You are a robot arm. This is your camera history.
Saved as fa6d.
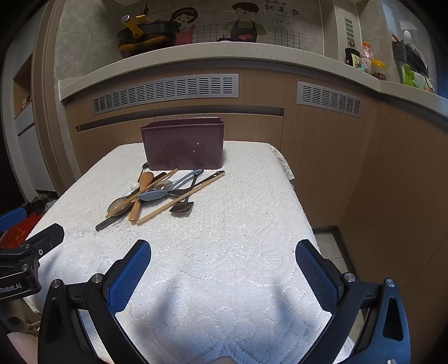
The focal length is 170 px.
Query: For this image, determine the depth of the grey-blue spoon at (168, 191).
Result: 29.7 centimeters
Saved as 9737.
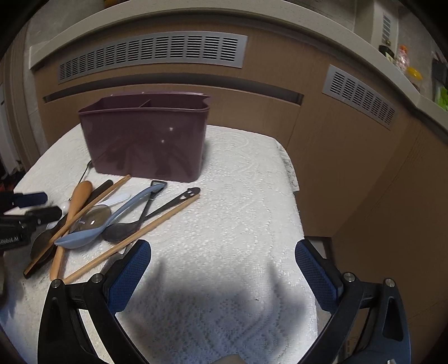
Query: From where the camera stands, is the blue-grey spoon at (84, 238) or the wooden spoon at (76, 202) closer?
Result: the blue-grey spoon
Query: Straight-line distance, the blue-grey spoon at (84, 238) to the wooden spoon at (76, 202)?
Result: 6.5 centimeters
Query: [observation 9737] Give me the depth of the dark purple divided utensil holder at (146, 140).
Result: 19.0 centimeters
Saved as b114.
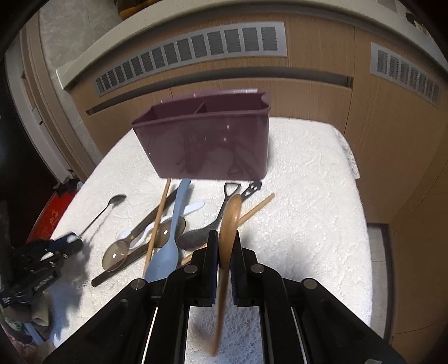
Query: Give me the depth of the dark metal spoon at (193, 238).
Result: 19.4 centimeters
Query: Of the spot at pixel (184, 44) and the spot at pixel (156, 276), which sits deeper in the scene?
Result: the spot at pixel (184, 44)
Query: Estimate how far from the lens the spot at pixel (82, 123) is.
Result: 53.4 centimeters
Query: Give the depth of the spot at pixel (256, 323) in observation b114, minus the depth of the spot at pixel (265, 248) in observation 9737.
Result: -5.7 centimeters
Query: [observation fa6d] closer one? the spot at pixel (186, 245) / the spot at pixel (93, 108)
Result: the spot at pixel (186, 245)
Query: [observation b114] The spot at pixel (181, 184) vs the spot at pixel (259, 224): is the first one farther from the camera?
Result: yep
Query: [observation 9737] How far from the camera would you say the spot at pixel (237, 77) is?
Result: 31.5 centimeters
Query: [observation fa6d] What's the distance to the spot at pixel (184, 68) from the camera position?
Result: 44.1 centimeters
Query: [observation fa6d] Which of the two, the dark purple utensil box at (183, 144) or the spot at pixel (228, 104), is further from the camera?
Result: the spot at pixel (228, 104)
